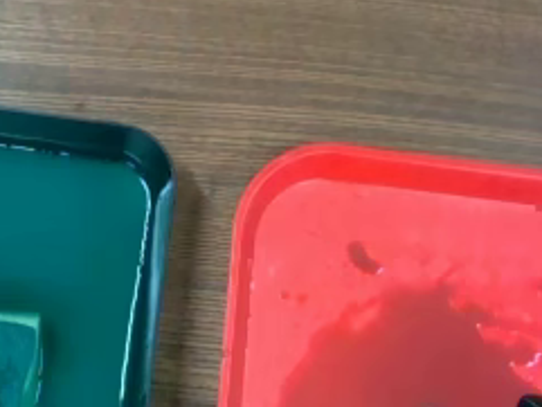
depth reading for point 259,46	14.8 in
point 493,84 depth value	15.8 in
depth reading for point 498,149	15.5 in
